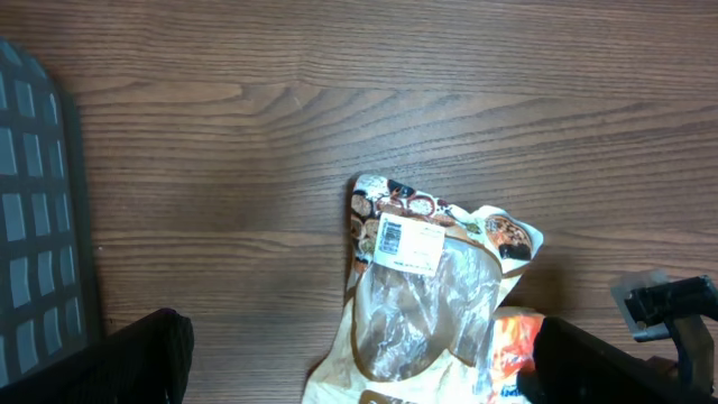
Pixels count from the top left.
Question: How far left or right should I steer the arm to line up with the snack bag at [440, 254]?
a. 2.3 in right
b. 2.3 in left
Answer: a.

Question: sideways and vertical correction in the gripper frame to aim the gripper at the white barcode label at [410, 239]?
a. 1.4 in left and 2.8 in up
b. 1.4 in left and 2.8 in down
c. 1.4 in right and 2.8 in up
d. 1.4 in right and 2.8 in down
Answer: d.

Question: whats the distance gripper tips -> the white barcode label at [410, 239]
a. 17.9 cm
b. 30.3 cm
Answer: a.

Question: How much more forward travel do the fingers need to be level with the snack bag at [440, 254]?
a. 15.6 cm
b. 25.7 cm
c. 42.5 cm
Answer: a.

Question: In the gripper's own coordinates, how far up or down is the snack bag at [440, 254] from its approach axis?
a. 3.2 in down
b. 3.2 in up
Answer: a.

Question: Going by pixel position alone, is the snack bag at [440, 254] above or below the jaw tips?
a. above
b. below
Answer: a.

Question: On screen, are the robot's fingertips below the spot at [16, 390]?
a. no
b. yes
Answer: a.

